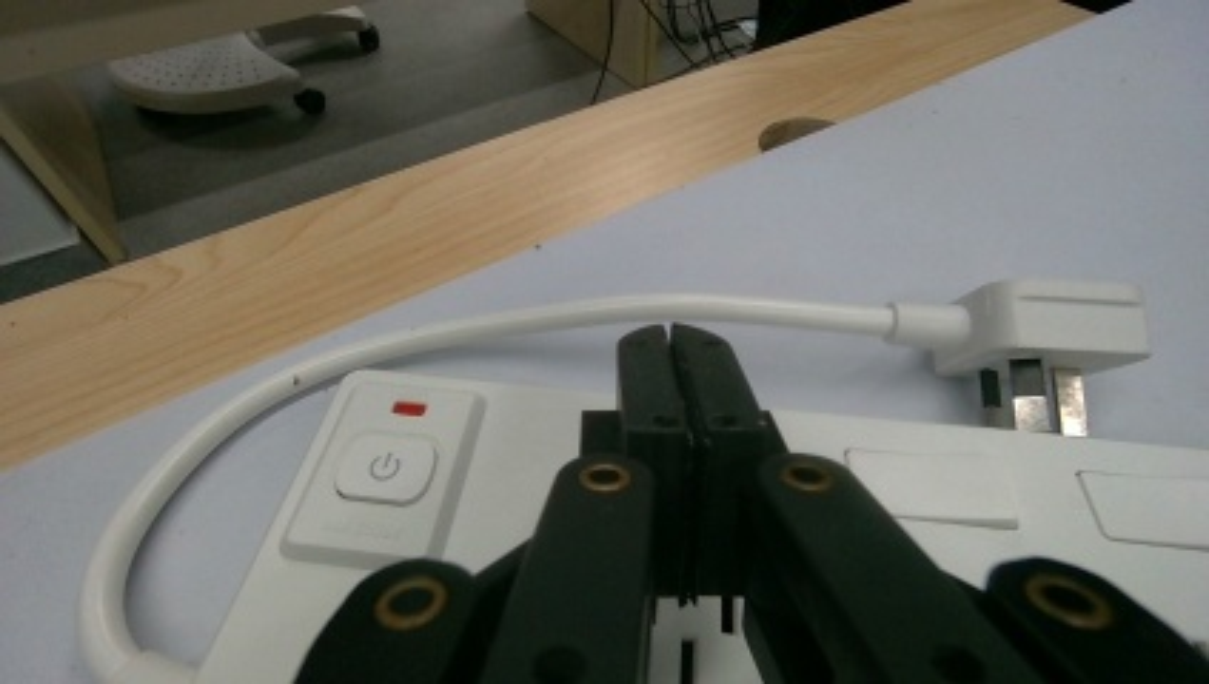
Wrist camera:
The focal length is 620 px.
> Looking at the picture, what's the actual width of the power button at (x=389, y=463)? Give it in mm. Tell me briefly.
Probably around 17 mm.
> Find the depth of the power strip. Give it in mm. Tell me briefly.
It's about 120 mm away.
